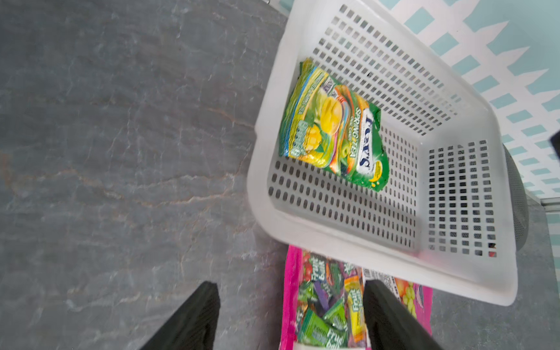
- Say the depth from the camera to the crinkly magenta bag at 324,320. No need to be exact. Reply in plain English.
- The camera sees the crinkly magenta bag at 324,320 at a depth of 22 cm.
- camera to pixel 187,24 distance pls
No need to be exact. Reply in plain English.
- Pixel 187,24 lies at roughly 26 cm from the camera.
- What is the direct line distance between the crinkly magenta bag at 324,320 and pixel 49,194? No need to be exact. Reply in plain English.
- The crinkly magenta bag at 324,320 and pixel 49,194 are 26 cm apart.
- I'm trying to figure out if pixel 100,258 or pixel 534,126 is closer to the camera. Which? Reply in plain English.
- Between pixel 100,258 and pixel 534,126, the one closer to the camera is pixel 100,258.
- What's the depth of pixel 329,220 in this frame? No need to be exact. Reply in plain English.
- From the look of it, pixel 329,220 is 28 cm from the camera.
